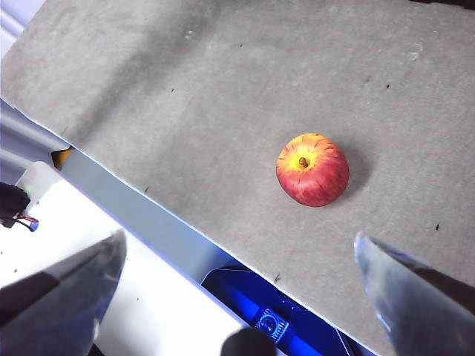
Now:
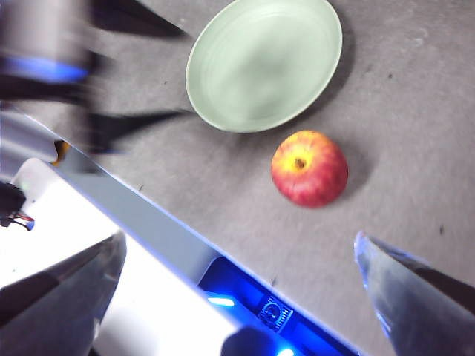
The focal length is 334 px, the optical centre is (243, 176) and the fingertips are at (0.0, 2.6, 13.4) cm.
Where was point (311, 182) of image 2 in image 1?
[315, 180]
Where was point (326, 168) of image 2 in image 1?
[330, 167]
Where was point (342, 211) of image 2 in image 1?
[343, 210]
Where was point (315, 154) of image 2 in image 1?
[319, 154]
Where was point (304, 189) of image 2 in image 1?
[308, 186]
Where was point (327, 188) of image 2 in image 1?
[330, 186]
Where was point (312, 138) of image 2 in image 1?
[316, 139]
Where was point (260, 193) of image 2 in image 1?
[263, 194]
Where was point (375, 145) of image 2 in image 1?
[374, 149]
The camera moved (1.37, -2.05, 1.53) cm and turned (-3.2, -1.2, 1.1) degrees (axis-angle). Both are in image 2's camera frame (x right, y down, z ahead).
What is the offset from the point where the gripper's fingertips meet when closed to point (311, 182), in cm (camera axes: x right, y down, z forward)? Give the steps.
In image 1: (315, 180)
Lens distortion: small
With the camera's turn undone = (315, 180) rotated by (3.2, 1.2, -1.1) degrees = (322, 160)
Shift in y = 160 - 182 = -22 px
Pixels from centre = 160 - 176 = -16 px
Depth = (focal length · move down - pixels from centre · move ahead) / shift = (334 · (-2.05) - (-16) · 1.53) / (-22) = (-684.7 - (-24.48)) / (-22) = -660.22 / (-22) = 30.0 cm
Right of the camera = (x - centre x) · depth / focal length = (311 - 243) · 30.0 / 334 = 6.1 cm
Down from the camera = (y - centre y) · depth / focal length = (182 - 176) · 30.0 / 334 = 0.5 cm
Offset = (right, down, depth) - fingertips = (6.1, 0.5, 30.0) - (0.0, 2.6, 13.4) = (6.1, -2.1, 16.6) cm
Between the fingers? no
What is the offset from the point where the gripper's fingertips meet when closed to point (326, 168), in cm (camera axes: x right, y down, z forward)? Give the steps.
In image 1: (330, 167)
Lens distortion: small
With the camera's turn undone = (330, 167) rotated by (3.2, 1.2, -1.1) degrees = (337, 146)
Shift in y = 146 - 168 = -22 px
Pixels from centre = 146 - 176 = -30 px
Depth = (focal length · move down - pixels from centre · move ahead) / shift = (334 · (-2.05) - (-30) · 1.53) / (-22) = (-684.7 - (-45.9)) / (-22) = -638.8 / (-22) = 29.0 cm
Right of the camera = (x - centre x) · depth / focal length = (326 - 243) · 29.0 / 334 = 7.2 cm
Down from the camera = (y - centre y) · depth / focal length = (168 - 176) · 29.0 / 334 = -0.7 cm
Offset = (right, down, depth) - fingertips = (7.2, -0.7, 29.0) - (0.0, 2.6, 13.4) = (7.2, -3.3, 15.6) cm
Between the fingers? no
